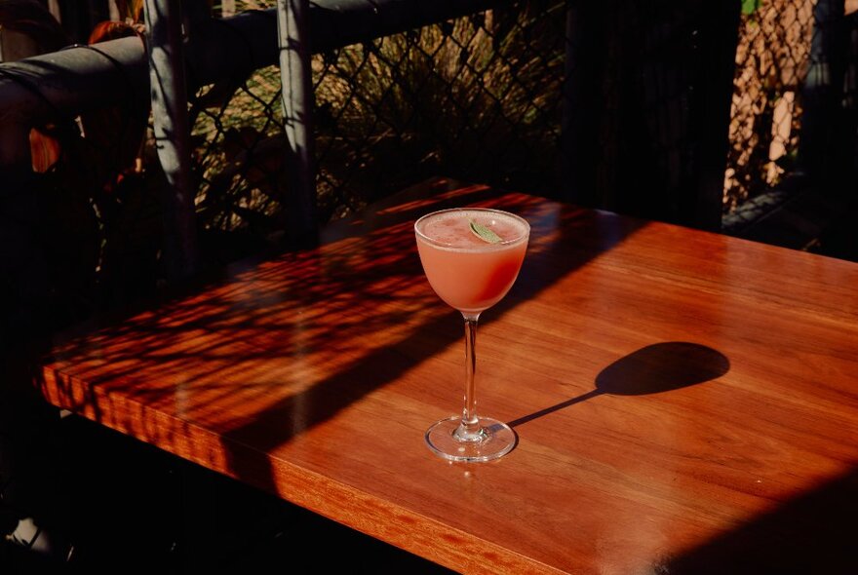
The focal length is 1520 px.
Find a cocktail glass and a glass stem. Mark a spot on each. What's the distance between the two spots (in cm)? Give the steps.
Cocktail glass: pixel (471, 289), depth ≈ 103.7 cm
Glass stem: pixel (470, 386), depth ≈ 105.0 cm
Gap in the image plane ≈ 6.7 cm
Depth gap = 105.0 - 103.7 = 1.3 cm
Distance = sqrt(gap in the image plane^2 + depth gap^2) = sqrt(6.7^2 + 1.3^2) = 6.8 cm
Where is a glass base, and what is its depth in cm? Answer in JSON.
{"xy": [472, 448], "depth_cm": 103.1}
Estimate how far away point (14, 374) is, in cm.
115.9
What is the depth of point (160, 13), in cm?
125.7
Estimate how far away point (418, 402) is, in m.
1.093
